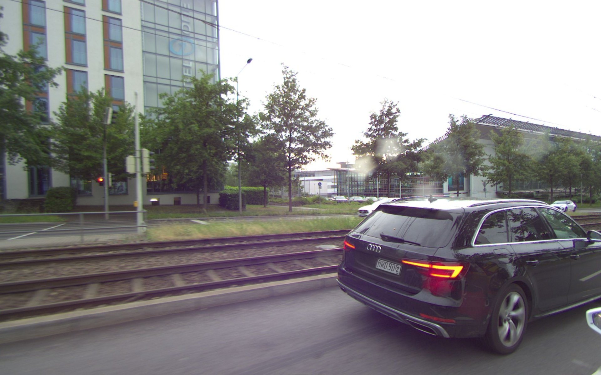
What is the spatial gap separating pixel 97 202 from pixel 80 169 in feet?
13.3

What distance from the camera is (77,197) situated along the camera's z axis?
91.8ft

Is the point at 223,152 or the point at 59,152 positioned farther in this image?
the point at 59,152

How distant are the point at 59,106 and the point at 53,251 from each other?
26142 mm

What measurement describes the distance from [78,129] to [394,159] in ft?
88.4

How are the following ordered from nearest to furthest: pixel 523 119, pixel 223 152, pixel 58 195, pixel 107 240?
1. pixel 107 240
2. pixel 223 152
3. pixel 58 195
4. pixel 523 119

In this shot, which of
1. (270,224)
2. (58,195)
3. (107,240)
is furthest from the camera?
(58,195)

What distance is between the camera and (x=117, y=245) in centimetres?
862

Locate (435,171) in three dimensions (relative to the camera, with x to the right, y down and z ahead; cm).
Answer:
(1641, -219, 3804)

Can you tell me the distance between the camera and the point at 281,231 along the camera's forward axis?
1123 centimetres

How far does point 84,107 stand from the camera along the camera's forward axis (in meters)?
25.0

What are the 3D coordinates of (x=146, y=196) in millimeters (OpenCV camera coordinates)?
(-15740, 633, 31025)

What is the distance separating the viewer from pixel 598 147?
2358 inches

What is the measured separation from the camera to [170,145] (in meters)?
20.8

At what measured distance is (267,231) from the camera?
38.8ft

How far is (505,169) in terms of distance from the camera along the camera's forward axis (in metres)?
44.9

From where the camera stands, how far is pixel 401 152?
32773 millimetres

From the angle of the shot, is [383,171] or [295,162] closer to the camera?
[295,162]

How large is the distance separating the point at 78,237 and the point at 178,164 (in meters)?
17.0

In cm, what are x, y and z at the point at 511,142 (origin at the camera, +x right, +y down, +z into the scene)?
(3064, -671, 4512)

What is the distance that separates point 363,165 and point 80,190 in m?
28.1

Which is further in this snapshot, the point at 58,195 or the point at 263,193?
the point at 263,193

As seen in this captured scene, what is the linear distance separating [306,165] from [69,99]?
65.8ft
